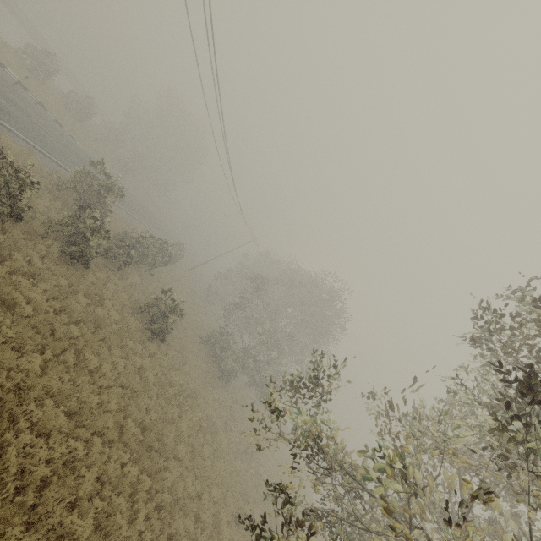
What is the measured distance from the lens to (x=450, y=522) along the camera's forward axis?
2.74 m

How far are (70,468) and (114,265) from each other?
1220 cm

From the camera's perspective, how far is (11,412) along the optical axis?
22.2 ft

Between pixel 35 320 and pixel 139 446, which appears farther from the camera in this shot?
pixel 139 446

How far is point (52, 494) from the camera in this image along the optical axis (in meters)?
6.57

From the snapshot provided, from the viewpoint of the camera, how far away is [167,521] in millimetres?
9477

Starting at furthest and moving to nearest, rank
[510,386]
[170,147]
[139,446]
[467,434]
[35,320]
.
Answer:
[170,147] > [139,446] > [35,320] > [510,386] > [467,434]

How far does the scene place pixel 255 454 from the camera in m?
20.8

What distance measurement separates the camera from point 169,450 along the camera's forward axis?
11.6m

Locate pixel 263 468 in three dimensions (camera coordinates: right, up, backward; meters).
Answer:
(-0.56, -15.47, -21.11)

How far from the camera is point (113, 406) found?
1024 centimetres

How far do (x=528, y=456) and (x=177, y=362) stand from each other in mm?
18153

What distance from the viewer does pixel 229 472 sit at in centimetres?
1619

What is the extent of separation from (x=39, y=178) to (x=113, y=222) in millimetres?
8523

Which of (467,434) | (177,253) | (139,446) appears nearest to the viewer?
(467,434)

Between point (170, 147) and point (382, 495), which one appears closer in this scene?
point (382, 495)

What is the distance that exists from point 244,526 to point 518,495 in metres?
12.8

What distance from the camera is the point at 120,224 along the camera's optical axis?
24484 mm

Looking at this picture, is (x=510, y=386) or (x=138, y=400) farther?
(x=138, y=400)
